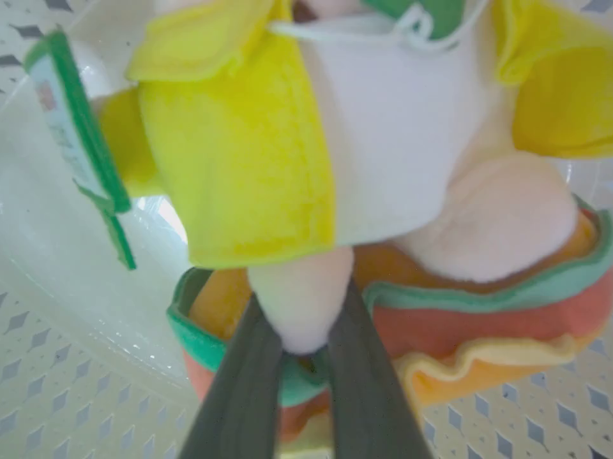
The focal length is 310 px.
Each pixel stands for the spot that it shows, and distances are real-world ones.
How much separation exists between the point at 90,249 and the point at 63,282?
0.067 ft

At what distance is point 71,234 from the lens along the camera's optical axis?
0.158 m

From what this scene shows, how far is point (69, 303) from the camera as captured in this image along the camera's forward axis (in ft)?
0.526

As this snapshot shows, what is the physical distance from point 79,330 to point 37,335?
0.063 ft

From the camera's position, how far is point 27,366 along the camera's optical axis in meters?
0.135

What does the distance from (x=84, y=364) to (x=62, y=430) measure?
30 millimetres

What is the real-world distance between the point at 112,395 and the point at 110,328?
0.112 feet

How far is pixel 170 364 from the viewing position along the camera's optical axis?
0.185m

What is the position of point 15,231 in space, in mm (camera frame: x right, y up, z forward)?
(-137, -1, 145)

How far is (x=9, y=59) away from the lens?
106 mm

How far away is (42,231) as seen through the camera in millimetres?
152

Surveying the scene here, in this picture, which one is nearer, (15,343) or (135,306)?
(15,343)

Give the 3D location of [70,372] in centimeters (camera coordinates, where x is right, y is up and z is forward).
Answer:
(-11.2, -6.8, 14.9)

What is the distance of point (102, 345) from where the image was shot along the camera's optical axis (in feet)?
0.550

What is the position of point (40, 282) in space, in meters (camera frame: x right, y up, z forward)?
(-0.130, -0.026, 0.152)

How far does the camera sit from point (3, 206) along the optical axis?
0.139 metres

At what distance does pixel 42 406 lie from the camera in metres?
0.133
